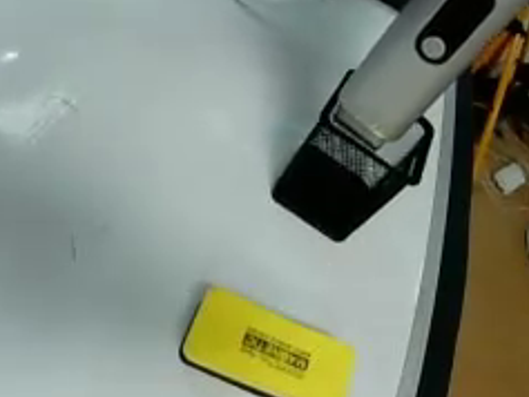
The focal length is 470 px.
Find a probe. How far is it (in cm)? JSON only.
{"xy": [465, 5], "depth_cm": 19.0}
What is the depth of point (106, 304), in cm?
29.4
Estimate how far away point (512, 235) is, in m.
1.704
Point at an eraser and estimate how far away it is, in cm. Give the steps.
Position in the image: (268, 351)
Edges: (192, 320), (349, 390)
Size in the image = sqrt((349 - 192)^2 + (390 - 320)^2) = 172 px
True size: about 11.1 cm
Distance = focal length * true size / size in the image = 470 * 11.1 / 172 = 30.3 cm
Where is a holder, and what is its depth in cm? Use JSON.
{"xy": [353, 170], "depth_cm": 32.3}
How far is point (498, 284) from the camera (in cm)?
156.1
